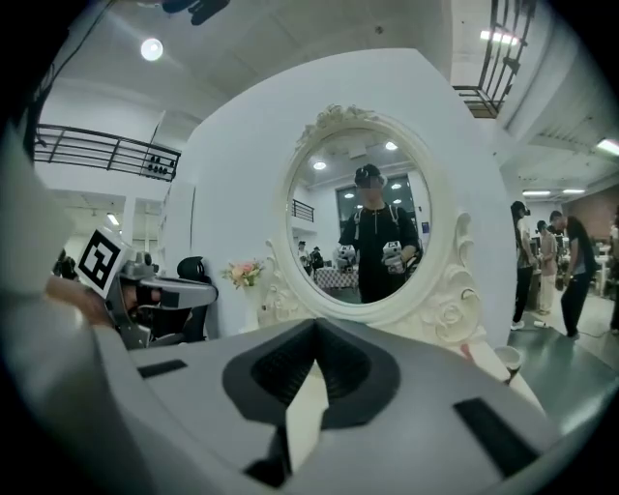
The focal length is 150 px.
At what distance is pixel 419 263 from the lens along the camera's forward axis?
33.2cm

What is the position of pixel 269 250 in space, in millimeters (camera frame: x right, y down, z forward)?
(-174, 19, 561)

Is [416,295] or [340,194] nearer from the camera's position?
[416,295]

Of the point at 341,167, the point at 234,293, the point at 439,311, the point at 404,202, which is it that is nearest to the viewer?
the point at 439,311

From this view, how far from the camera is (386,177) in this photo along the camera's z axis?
0.386 metres

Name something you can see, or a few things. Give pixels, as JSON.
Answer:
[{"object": "mirror", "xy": [362, 221]}]

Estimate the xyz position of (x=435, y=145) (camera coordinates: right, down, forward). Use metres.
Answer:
(0.320, -0.264, 0.269)

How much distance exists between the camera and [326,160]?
48.2 cm

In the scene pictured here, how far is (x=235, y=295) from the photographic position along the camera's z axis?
0.718 m

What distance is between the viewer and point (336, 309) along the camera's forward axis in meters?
0.388

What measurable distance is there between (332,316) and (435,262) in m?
0.302

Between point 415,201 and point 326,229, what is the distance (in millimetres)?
284

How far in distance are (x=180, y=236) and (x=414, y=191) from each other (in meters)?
1.760

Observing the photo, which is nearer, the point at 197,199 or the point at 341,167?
the point at 341,167

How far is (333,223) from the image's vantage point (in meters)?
0.480

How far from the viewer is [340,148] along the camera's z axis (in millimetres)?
454

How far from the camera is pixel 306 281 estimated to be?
1.562 ft

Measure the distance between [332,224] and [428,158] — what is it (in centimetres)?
34.3
